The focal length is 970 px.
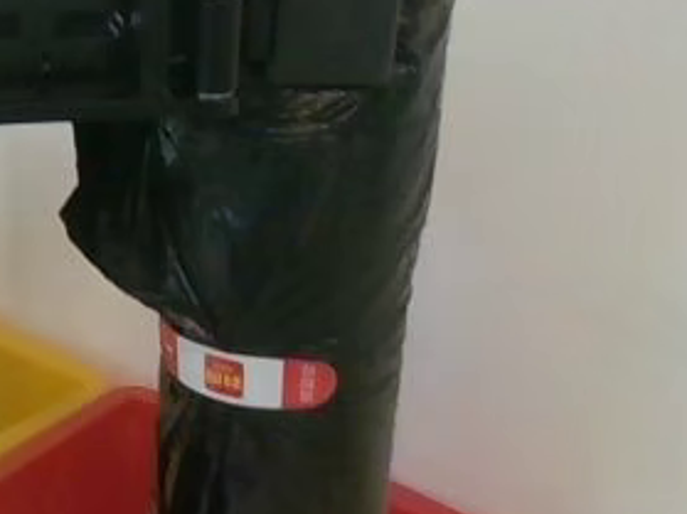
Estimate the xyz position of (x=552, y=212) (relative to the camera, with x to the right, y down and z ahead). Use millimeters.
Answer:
(71, -14, 348)

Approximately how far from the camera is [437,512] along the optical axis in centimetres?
38.7

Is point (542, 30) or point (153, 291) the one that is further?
point (542, 30)

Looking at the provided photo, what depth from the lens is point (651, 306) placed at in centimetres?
33.8

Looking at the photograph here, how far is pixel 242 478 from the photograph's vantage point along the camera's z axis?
184 mm

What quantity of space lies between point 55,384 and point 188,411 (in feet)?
0.909

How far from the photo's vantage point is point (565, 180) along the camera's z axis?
0.343 m

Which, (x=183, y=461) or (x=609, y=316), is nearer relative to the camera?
(x=183, y=461)

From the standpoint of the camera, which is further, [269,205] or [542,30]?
[542,30]

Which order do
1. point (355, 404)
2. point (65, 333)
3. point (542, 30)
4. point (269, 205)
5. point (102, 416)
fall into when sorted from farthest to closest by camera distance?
point (65, 333) → point (102, 416) → point (542, 30) → point (355, 404) → point (269, 205)

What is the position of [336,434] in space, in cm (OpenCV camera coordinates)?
(-0.2, 3.4, 18.3)

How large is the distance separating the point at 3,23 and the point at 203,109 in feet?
0.095

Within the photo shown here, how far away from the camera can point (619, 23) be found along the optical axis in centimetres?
32.1

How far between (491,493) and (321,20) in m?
0.288

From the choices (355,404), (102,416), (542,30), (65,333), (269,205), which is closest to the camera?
(269,205)

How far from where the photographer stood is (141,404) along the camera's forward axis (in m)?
0.431

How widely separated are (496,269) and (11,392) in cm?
24.0

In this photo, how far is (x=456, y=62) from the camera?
0.352 meters

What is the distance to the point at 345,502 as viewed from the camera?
0.191 m

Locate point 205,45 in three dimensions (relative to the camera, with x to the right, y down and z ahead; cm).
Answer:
(-1.9, -2.9, 13.4)

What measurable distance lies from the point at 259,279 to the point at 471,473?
251mm

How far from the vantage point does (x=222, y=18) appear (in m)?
0.133

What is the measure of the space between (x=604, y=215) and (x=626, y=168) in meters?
0.017
